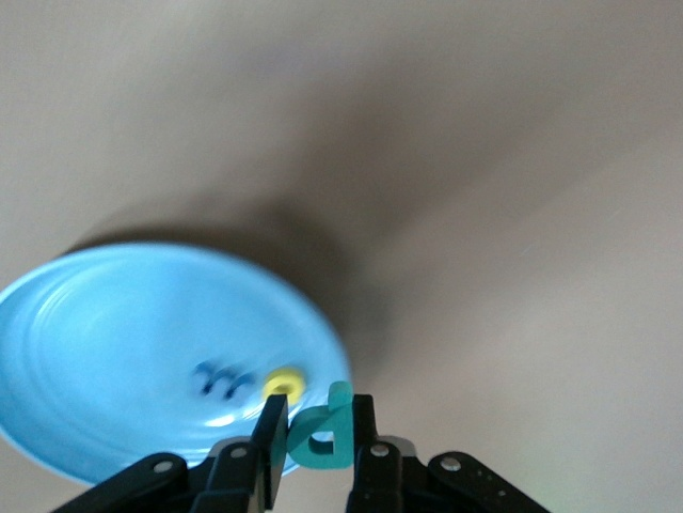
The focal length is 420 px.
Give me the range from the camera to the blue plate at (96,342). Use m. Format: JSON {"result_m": 0.231}
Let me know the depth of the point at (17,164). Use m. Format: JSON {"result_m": 0.185}
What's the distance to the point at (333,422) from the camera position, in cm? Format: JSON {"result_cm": 14.3}
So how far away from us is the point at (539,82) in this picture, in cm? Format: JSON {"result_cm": 19.2}
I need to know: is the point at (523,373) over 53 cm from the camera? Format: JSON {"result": false}
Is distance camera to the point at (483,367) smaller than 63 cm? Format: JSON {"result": true}
